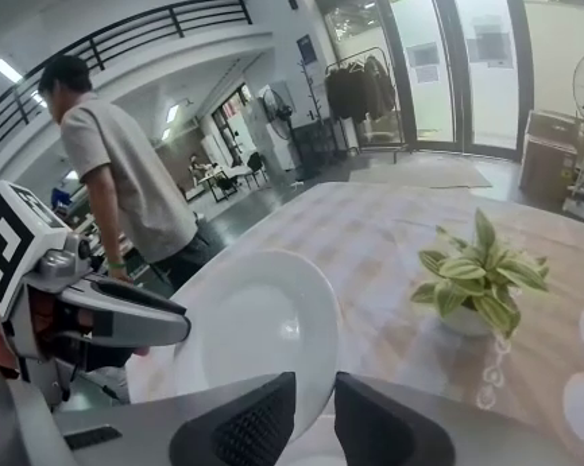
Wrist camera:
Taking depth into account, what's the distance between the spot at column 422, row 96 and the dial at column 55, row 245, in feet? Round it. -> I don't see any dial in this image.
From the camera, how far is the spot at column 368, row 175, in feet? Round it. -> about 8 feet
